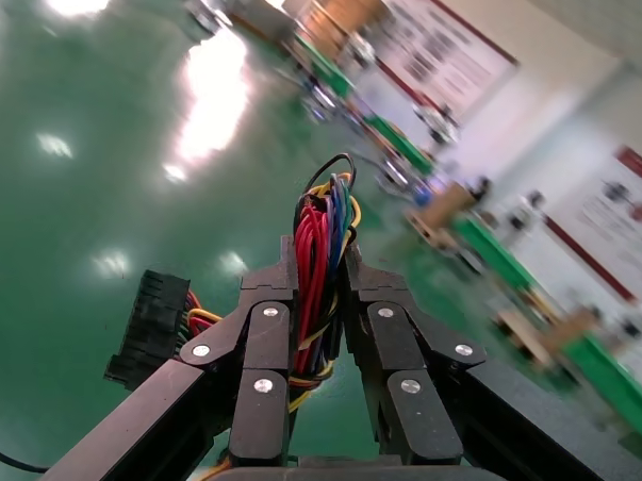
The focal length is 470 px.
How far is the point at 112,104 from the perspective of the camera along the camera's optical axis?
3.04 meters

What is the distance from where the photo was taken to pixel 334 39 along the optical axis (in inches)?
316.59

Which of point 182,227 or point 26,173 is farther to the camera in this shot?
point 182,227

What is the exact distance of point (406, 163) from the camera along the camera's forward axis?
7.71m

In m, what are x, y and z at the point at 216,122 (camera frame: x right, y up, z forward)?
(-0.941, 1.056, 4.135)

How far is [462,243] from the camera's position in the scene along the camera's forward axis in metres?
6.56

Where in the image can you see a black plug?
(148,331)

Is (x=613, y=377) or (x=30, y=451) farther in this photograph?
(x=613, y=377)

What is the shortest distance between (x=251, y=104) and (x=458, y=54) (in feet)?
13.01

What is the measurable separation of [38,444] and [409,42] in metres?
7.99

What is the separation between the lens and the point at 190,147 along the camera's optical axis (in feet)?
11.12

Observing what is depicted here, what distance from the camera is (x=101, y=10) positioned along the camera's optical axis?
4.21m

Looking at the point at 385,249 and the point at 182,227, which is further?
the point at 385,249

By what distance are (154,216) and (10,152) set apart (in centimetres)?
73.9

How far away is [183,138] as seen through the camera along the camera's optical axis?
11.257ft

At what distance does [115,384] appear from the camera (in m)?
1.59

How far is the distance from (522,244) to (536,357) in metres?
2.08

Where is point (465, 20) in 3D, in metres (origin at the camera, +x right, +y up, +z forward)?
(2.270, 3.471, 7.539)
